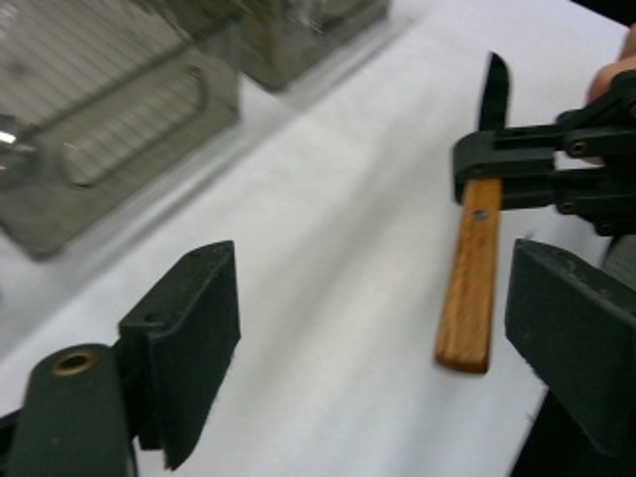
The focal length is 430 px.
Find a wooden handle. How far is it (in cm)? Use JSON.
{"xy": [464, 336], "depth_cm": 13.4}
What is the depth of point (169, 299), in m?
0.076
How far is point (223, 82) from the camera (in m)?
0.246
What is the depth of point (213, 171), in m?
0.264
